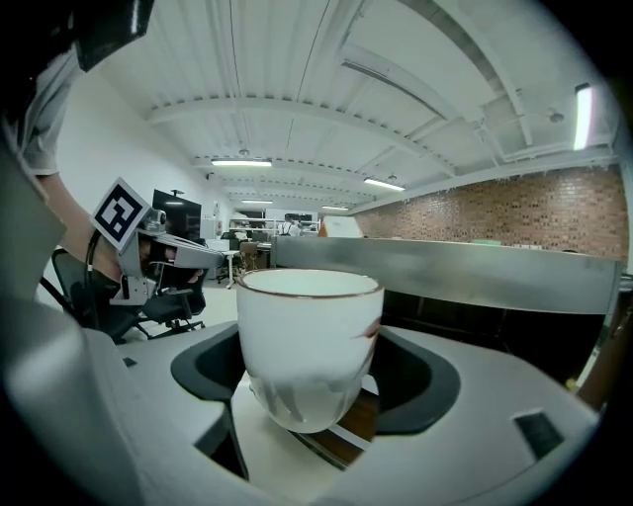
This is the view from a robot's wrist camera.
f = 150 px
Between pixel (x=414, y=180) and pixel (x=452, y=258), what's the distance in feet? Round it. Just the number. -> 15
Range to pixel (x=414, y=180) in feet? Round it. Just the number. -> 11
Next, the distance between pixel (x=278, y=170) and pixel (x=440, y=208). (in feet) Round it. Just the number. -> 14
